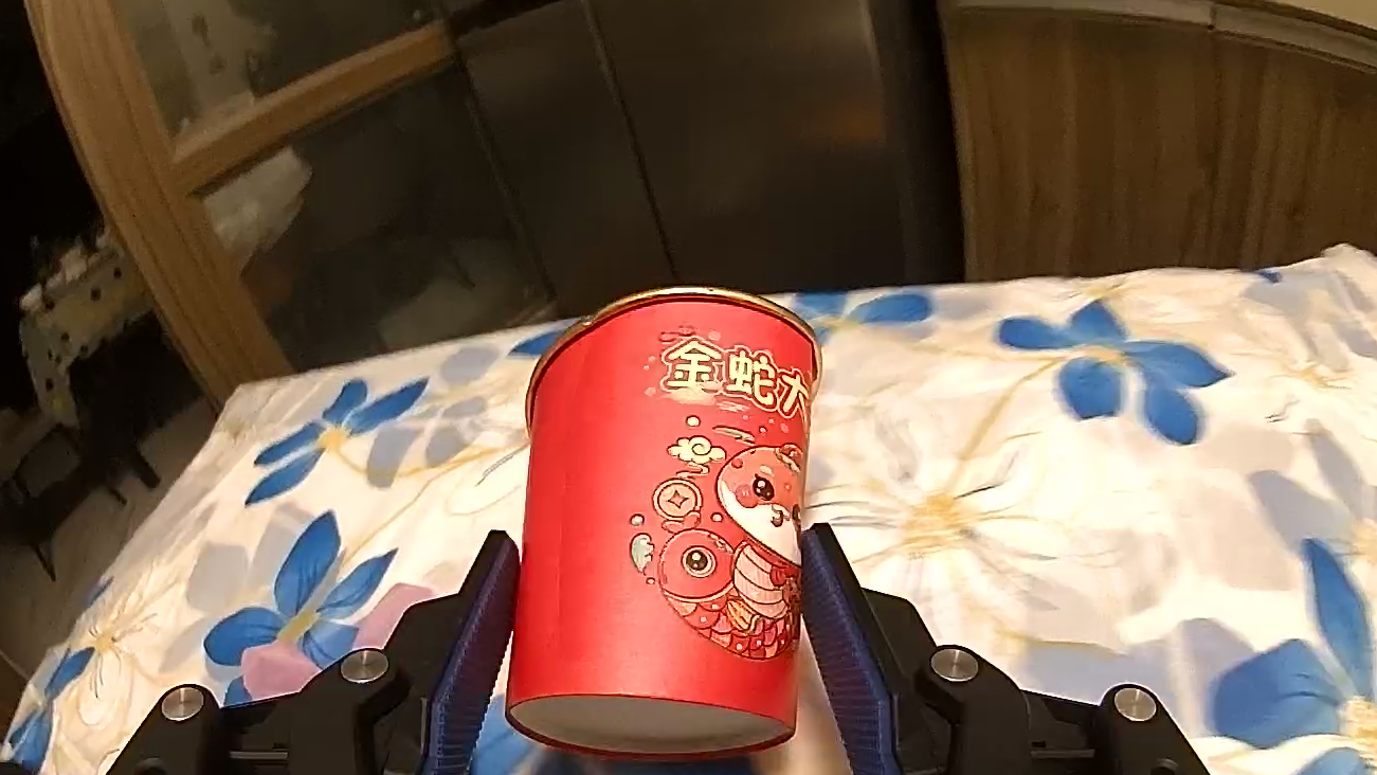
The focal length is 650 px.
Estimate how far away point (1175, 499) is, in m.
0.14
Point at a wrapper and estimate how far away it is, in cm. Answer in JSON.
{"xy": [265, 674], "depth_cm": 14.7}
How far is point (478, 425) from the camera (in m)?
0.27
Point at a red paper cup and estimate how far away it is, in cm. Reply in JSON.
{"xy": [667, 526], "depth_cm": 10.3}
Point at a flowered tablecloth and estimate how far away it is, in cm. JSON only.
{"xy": [1143, 505], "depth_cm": 14.3}
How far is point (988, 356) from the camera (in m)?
0.21
